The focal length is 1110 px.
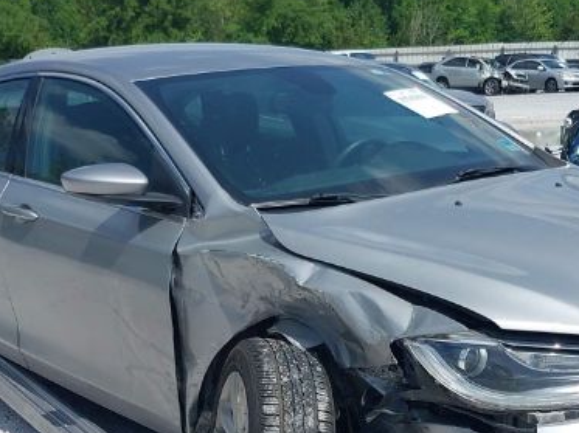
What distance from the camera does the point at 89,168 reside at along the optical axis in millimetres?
3932

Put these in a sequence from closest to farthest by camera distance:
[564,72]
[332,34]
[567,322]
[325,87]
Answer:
[567,322] < [325,87] < [564,72] < [332,34]

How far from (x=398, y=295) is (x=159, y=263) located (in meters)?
1.02

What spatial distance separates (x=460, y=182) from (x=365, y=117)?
540mm

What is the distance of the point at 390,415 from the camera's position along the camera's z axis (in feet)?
10.4

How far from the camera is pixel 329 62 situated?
487 centimetres

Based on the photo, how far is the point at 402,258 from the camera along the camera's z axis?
10.7 feet

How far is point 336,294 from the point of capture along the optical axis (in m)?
3.28

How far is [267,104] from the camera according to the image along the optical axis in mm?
4312

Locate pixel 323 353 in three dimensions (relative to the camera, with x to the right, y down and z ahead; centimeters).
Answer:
(11, 42, 341)

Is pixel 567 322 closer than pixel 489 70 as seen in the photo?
Yes

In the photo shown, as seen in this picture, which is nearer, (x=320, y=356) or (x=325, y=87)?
(x=320, y=356)

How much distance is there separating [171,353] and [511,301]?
4.41 feet

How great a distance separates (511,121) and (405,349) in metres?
24.2

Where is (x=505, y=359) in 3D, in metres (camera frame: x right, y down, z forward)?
(0.59, 0.39, 2.98)

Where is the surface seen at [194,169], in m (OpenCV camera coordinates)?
(-0.33, -0.16, 3.91)

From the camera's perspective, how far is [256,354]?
11.2 feet

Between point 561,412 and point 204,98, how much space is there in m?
1.99

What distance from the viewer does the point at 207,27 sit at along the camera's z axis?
6926cm

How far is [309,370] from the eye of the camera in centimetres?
331

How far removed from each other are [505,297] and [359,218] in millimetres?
707

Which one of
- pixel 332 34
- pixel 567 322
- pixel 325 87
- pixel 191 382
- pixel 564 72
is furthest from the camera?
pixel 332 34

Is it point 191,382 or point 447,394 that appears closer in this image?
point 447,394
